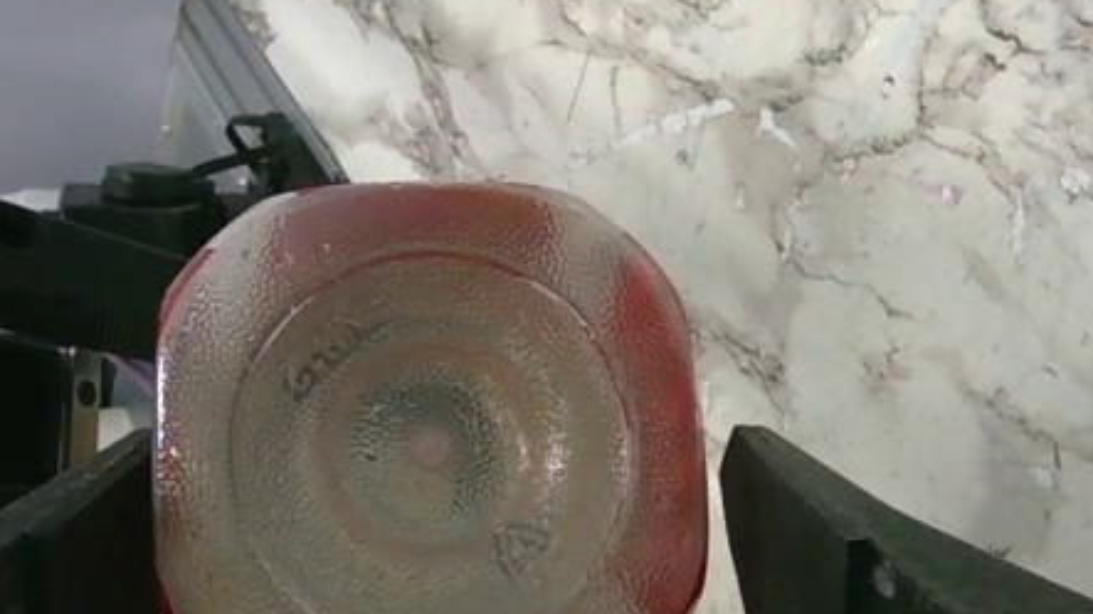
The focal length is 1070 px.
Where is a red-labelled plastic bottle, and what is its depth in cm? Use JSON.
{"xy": [433, 452], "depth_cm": 12.3}
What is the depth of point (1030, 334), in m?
0.27
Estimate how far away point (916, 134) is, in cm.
29.5
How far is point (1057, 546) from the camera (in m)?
0.27
